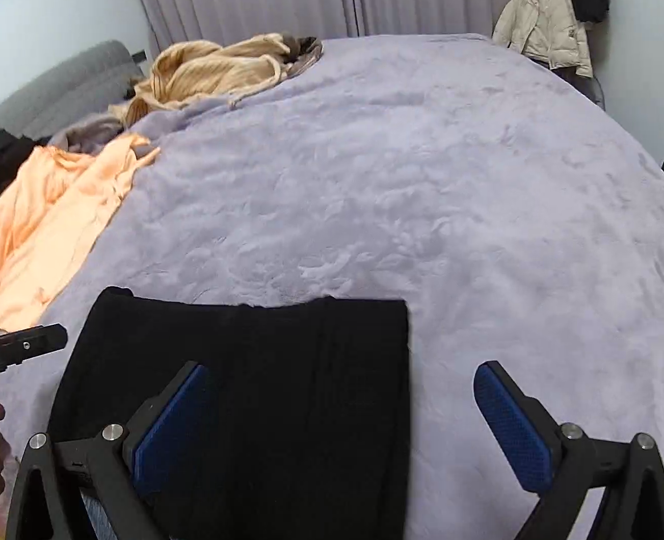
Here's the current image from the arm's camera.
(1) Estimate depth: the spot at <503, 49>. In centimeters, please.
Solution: Roughly 80.6 cm.
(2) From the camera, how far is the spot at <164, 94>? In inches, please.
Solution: Roughly 30.8 in.
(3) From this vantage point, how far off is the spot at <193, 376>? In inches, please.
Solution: Roughly 3.9 in.
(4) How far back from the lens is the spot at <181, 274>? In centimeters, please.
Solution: Roughly 30.2 cm.
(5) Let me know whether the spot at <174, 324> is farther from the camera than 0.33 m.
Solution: No.
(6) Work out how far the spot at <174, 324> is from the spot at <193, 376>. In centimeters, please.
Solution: Roughly 12.3 cm.
